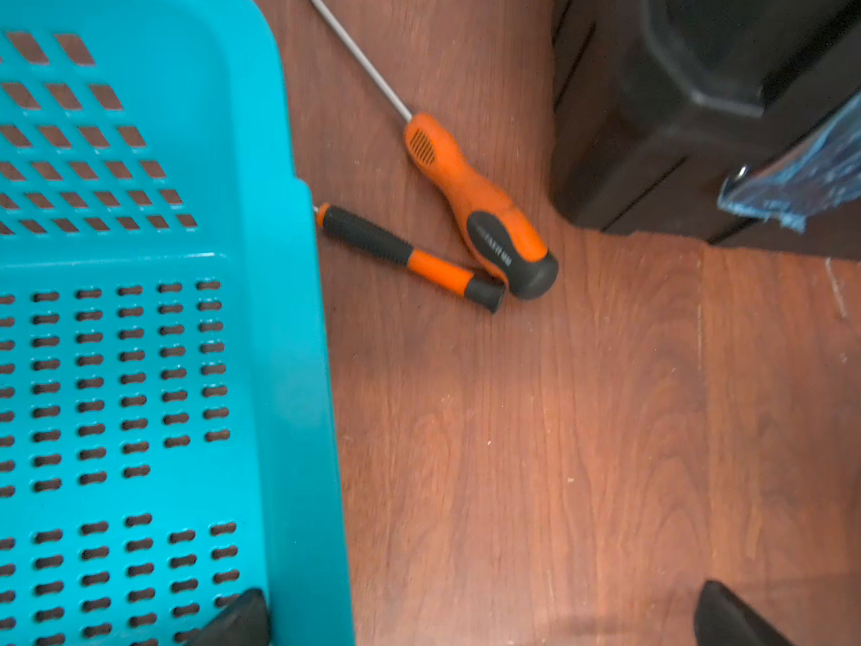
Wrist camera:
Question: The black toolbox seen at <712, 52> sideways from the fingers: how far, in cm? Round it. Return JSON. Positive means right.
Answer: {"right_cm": 6}

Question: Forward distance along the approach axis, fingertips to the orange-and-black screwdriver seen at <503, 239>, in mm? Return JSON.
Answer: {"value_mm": 136}

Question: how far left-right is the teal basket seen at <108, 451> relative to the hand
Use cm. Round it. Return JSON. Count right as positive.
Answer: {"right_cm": -15}

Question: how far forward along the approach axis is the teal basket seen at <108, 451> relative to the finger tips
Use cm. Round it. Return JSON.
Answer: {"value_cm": 7}

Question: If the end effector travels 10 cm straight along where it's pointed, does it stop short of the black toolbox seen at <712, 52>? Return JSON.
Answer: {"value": false}

